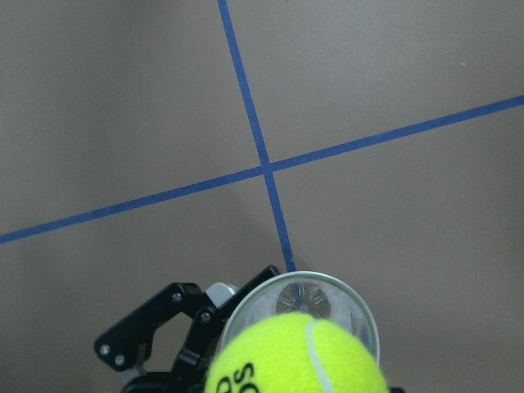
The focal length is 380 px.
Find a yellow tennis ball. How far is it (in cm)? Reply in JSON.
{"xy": [293, 352], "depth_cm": 12.0}
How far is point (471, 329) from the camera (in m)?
0.378
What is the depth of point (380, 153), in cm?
40.8
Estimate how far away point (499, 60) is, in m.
0.405
